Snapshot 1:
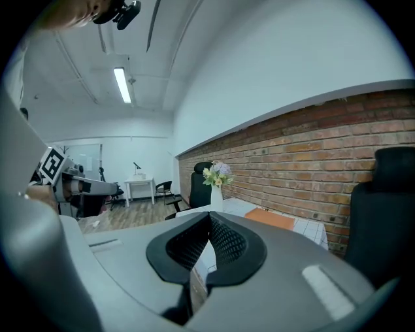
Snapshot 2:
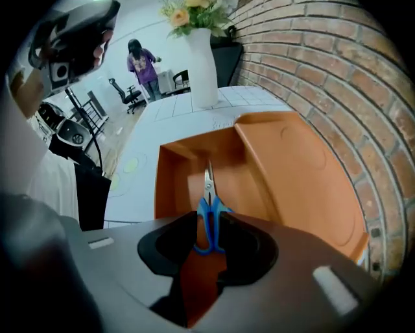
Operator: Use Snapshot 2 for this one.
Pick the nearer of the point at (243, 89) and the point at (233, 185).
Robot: point at (233, 185)
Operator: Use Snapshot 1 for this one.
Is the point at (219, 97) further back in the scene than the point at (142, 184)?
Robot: no
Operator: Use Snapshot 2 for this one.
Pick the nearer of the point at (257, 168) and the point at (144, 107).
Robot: point at (257, 168)
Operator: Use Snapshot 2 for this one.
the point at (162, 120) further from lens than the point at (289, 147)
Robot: yes
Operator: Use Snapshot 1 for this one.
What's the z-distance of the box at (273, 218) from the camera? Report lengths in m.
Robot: 0.42
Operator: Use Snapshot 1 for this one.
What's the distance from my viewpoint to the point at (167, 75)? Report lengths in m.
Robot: 1.67
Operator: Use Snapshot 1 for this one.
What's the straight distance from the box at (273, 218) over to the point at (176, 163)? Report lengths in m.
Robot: 3.23
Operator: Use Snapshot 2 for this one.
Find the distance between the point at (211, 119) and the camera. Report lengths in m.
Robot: 0.26
